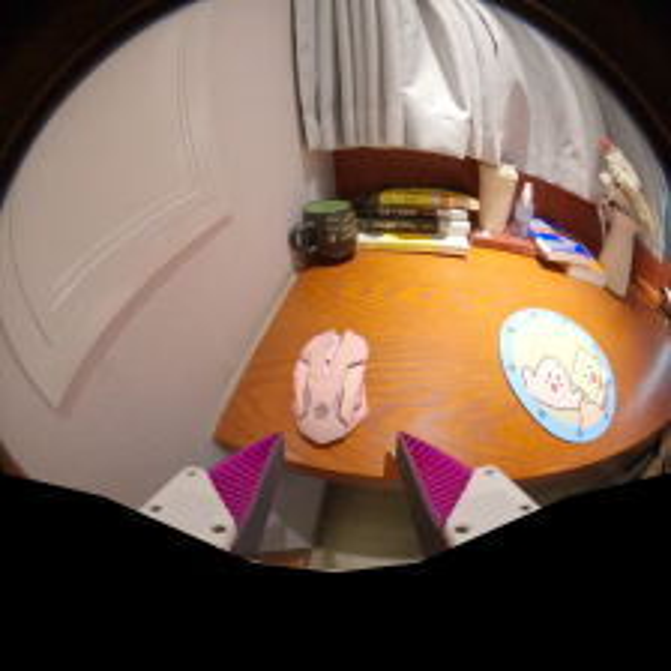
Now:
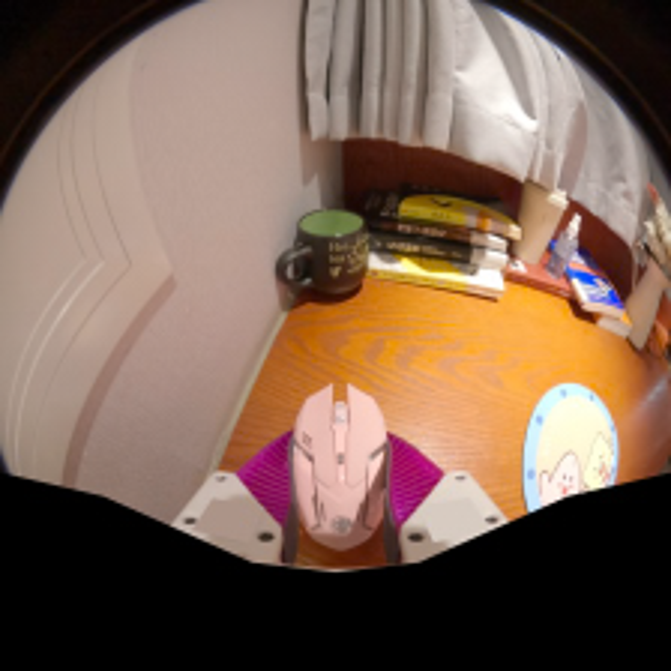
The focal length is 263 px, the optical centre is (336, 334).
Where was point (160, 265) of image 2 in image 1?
[225, 204]
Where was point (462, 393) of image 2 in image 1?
[437, 312]
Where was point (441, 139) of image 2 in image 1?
[398, 139]
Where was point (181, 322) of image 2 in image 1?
[232, 244]
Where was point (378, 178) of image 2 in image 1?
[364, 181]
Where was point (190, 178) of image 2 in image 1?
[240, 163]
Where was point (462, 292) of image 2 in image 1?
[434, 252]
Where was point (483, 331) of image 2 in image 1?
[453, 275]
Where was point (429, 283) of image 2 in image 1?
[407, 248]
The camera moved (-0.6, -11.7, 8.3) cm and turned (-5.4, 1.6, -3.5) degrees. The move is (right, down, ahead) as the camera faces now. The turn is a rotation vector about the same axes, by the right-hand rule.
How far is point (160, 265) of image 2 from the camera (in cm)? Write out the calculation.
Same point in image 1: (225, 204)
Lens distortion: too large to triangulate
Depth ≈ 12.3 cm
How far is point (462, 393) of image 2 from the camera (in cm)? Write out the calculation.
Same point in image 1: (437, 312)
Lens distortion: too large to triangulate
Depth ≈ 25.0 cm
